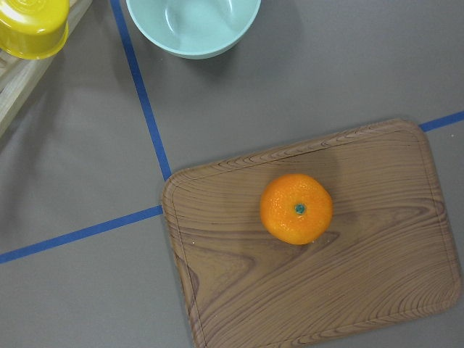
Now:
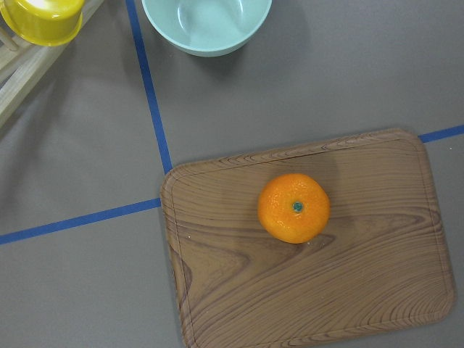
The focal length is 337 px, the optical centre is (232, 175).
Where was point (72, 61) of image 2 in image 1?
[62, 71]
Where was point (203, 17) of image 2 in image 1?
[192, 17]
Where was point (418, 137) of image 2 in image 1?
[419, 126]
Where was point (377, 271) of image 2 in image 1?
[383, 265]
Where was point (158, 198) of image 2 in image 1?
[159, 205]
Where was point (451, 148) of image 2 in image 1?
[453, 135]
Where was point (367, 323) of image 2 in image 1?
[375, 317]
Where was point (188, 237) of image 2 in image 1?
[193, 243]
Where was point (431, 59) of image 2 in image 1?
[428, 45]
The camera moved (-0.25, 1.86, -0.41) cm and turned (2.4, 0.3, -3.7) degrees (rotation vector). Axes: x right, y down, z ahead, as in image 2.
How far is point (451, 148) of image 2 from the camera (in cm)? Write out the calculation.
Same point in image 1: (453, 135)
Lens distortion: small
With the camera's turn undone = (453, 135) rotated by (-2.4, -0.3, 3.7) degrees = (451, 164)
Shift in y = 164 − 148 = 16 px
Pixels from centre = 164 − 175 = -11 px
Depth = (focal length × move down − pixels from centre × move ahead) ÷ shift = (337 × 1.86 − (-11) × (-0.41)) ÷ 16 = (626.82 − 4.51) ÷ 16 = 622.31 ÷ 16 = 38.9 cm
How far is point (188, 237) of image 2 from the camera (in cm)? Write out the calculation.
Same point in image 1: (193, 243)
Lens distortion: small
With the camera's turn undone = (193, 243) rotated by (-2.4, -0.3, 3.7) degrees = (186, 255)
Shift in y = 255 − 237 = 18 px
Pixels from centre = 255 − 175 = 80 px
Depth = (focal length × move down − pixels from centre × move ahead) ÷ shift = (337 × 1.86 − 80 × (-0.41)) ÷ 18 = (626.82 − (-32.8)) ÷ 18 = 659.62 ÷ 18 = 36.6 cm
